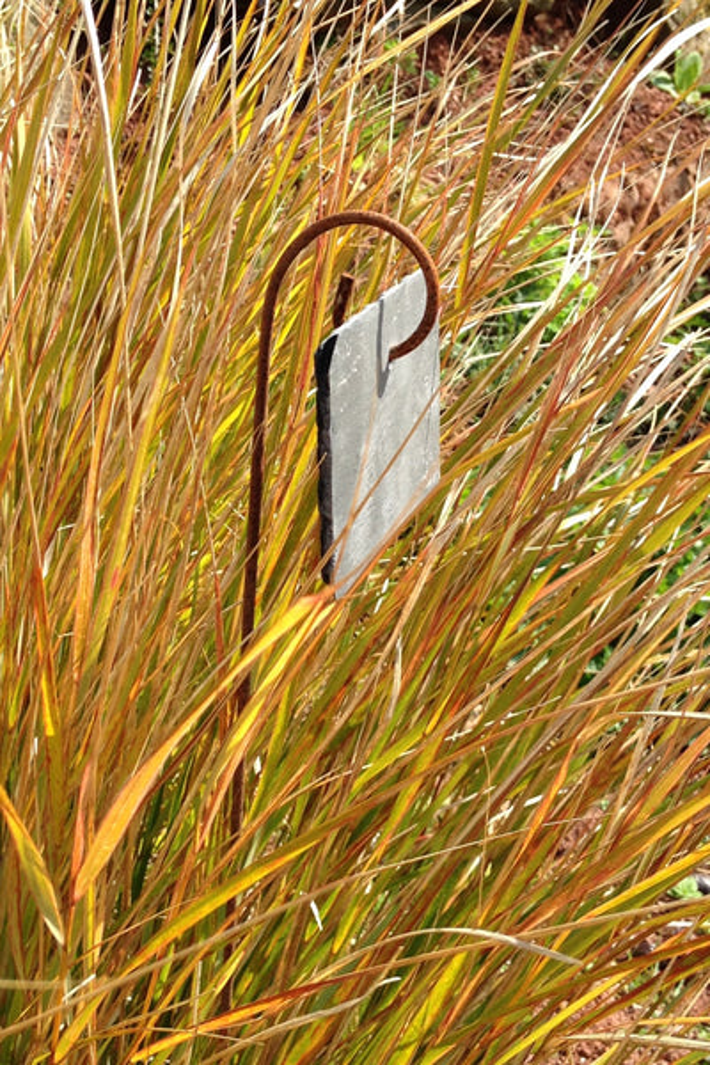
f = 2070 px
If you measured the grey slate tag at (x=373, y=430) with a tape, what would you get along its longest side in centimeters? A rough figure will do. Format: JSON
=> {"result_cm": 17}
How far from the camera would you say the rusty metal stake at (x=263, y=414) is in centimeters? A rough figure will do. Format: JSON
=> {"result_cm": 104}
